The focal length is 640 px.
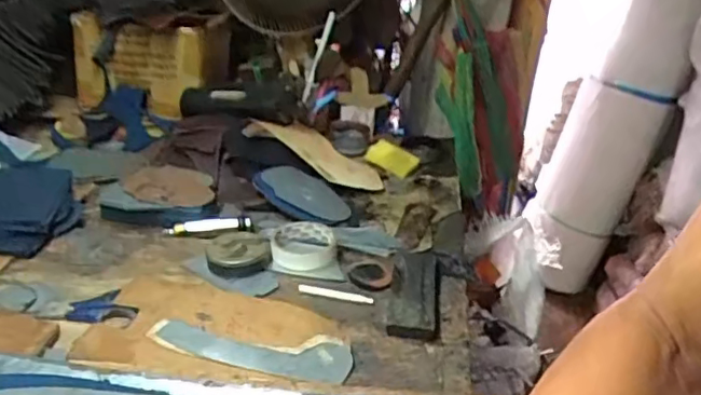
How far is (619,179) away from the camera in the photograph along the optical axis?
81.60 inches

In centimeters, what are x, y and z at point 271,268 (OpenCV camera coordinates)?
(-9.9, 8.8, 79.4)

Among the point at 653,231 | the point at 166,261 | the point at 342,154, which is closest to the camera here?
the point at 166,261

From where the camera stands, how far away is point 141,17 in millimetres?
1088

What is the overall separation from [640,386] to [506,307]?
31.90 inches

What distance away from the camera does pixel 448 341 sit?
68.3 cm

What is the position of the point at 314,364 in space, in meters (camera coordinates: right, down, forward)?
(-0.036, 0.165, 0.632)

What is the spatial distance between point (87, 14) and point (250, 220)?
0.529 metres

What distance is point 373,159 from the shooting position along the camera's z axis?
111.6 centimetres

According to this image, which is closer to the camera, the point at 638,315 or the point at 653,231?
the point at 638,315

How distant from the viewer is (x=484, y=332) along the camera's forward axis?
1106mm

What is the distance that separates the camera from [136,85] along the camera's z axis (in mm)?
1201

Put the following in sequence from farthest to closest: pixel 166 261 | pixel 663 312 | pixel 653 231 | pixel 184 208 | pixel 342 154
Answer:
pixel 653 231 → pixel 342 154 → pixel 184 208 → pixel 166 261 → pixel 663 312

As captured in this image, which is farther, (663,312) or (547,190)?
(547,190)

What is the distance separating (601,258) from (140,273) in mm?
1771

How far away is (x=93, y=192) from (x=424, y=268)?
552 millimetres

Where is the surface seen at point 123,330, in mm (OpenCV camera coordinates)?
(-238, 139, 667)

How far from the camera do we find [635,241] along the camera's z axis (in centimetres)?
204.2

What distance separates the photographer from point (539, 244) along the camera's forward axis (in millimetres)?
1132

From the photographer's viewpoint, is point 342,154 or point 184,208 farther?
point 342,154

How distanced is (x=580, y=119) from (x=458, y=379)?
166.7 centimetres

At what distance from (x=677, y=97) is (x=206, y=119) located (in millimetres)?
1519

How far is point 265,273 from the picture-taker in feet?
2.566
